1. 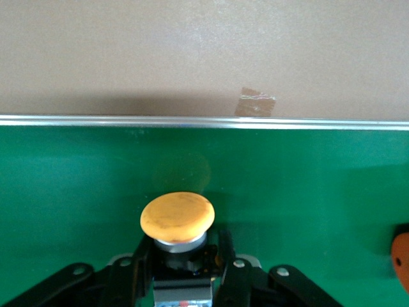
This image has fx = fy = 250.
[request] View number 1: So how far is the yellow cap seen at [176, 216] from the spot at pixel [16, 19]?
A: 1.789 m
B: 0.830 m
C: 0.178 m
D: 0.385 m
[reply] C
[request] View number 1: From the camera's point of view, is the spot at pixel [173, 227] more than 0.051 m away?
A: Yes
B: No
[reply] A
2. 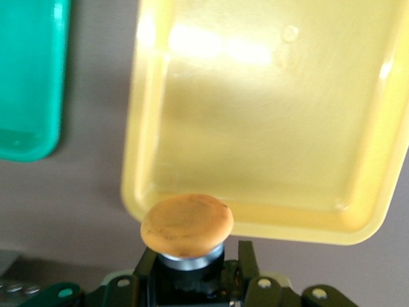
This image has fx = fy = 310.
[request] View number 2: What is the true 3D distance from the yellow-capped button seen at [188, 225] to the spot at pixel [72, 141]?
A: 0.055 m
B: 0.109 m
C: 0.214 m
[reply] C
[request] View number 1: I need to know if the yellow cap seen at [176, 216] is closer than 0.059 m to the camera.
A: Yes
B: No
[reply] B
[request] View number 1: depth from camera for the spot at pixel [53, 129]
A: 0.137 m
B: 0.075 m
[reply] A
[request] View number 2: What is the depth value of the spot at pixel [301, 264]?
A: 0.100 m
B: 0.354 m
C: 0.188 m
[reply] B
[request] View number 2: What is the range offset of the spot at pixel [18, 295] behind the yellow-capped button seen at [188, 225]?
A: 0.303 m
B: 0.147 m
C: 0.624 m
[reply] B
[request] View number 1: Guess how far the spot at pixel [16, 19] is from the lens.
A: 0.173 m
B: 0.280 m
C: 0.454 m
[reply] A
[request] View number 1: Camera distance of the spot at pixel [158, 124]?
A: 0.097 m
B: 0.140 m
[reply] B
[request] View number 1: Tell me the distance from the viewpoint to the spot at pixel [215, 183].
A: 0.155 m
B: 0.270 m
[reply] A
